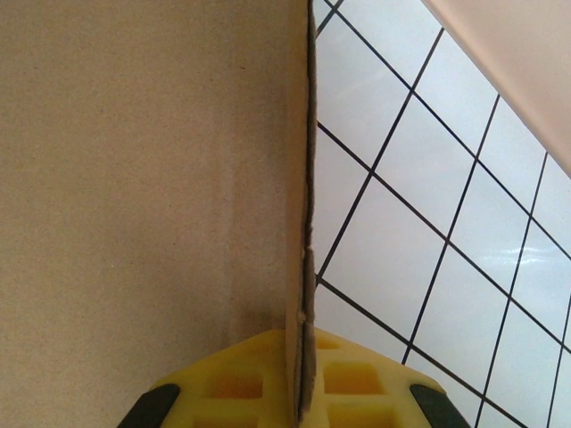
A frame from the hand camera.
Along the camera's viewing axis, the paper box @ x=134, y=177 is 13.2cm out.
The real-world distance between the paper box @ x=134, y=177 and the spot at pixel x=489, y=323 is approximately 33.4cm.
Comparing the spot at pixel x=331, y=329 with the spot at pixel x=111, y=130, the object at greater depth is the spot at pixel x=331, y=329.
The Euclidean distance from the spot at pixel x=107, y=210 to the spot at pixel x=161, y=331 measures 4.9cm.
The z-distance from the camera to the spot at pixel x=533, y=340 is 35.2cm.
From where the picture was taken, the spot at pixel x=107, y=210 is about 12.9cm away.
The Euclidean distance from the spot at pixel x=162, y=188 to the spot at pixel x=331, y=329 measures 16.5cm.
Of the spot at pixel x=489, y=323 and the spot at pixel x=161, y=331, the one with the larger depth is the spot at pixel x=489, y=323.
